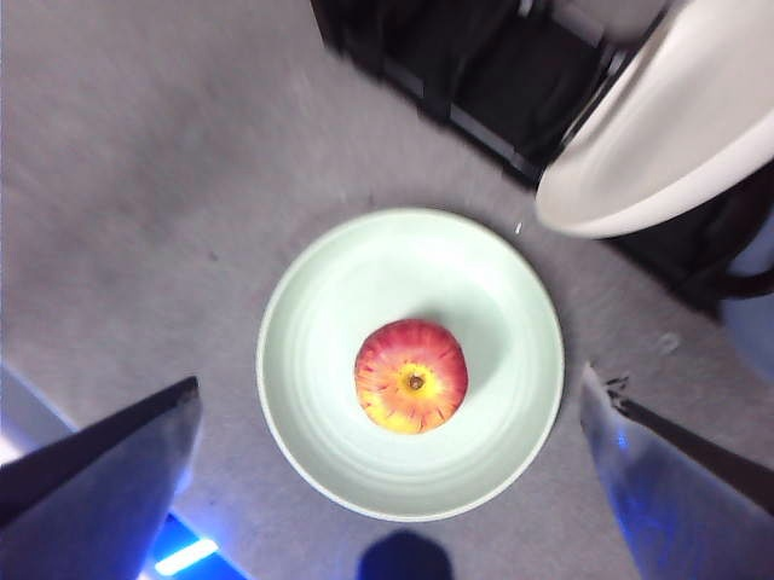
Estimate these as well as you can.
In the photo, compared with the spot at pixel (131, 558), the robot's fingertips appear higher.
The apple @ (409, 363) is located 0.180m from the end effector's fingertips.
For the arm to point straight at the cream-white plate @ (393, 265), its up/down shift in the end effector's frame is 0.051m down.
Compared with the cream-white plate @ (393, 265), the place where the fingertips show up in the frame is lower.
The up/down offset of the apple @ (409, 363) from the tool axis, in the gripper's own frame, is 0.081m down.
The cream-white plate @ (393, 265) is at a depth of 0.384m.
